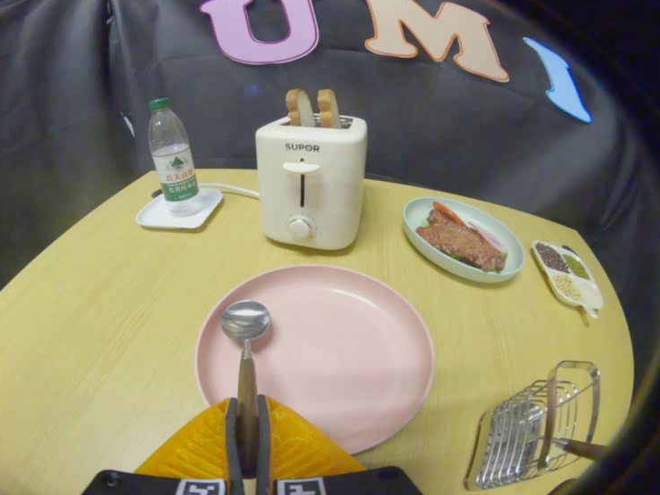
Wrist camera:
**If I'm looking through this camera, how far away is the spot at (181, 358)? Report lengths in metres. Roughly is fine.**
0.22

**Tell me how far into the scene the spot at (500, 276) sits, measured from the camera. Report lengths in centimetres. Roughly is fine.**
34

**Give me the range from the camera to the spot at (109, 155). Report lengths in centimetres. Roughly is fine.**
61

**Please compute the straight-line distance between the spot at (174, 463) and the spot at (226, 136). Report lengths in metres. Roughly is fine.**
0.76

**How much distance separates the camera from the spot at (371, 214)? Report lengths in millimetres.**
498

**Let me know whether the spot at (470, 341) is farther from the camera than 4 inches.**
yes

